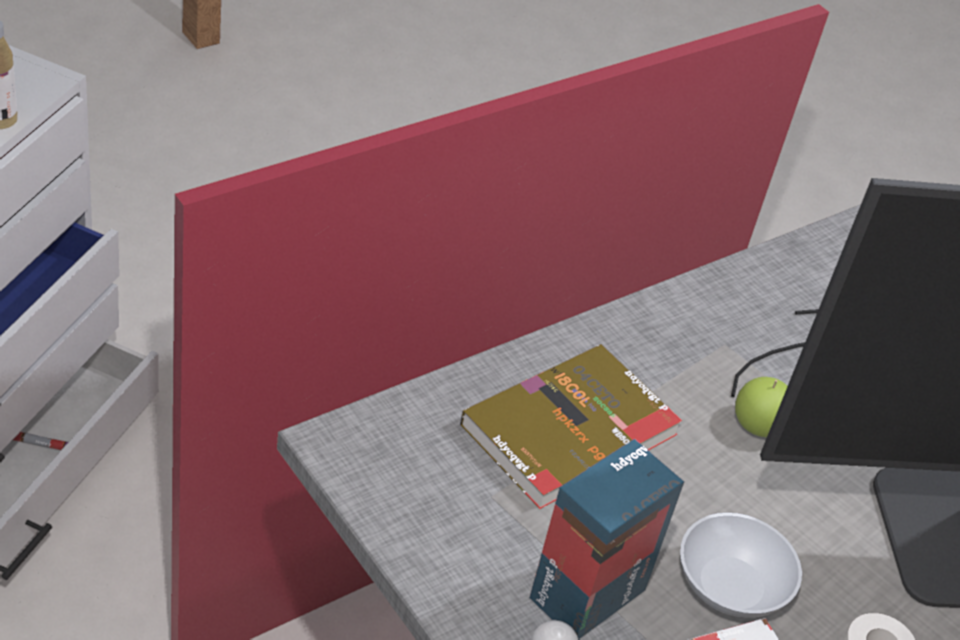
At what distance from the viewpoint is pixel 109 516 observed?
7.386 feet

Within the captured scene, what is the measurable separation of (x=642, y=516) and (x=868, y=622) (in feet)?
0.901

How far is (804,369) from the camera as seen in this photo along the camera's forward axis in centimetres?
135.8

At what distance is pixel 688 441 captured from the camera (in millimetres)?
1594

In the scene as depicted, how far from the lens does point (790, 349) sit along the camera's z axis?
171.7cm

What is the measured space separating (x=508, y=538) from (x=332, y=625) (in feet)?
2.529

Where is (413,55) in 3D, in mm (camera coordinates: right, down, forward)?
(-137, -545, 3200)

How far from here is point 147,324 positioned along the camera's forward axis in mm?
2539

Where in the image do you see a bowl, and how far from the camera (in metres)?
[740, 565], 1.481 metres

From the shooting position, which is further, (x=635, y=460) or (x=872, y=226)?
(x=635, y=460)

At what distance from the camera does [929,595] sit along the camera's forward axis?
1.479 metres

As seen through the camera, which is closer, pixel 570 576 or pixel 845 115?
pixel 570 576

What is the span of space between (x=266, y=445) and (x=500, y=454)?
17.09 inches

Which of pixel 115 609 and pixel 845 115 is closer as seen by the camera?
pixel 115 609

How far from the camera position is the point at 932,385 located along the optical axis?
1381mm

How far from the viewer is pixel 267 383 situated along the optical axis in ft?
5.849

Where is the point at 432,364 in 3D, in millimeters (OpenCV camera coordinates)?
(-60, 56, 1955)

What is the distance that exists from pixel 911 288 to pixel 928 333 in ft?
0.196
